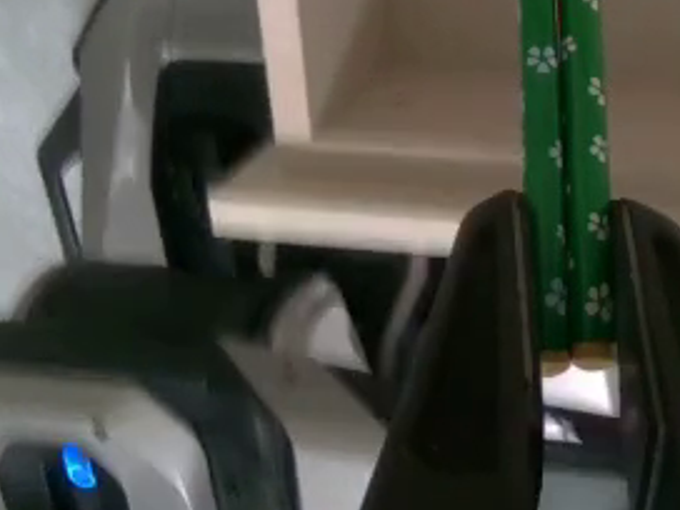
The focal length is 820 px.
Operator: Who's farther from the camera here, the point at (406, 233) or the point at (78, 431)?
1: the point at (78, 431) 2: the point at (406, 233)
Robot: 1: the point at (78, 431)
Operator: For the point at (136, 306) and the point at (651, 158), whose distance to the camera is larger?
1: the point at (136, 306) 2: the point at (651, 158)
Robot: 1: the point at (136, 306)
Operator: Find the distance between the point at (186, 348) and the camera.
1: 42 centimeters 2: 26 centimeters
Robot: 1: 42 centimeters
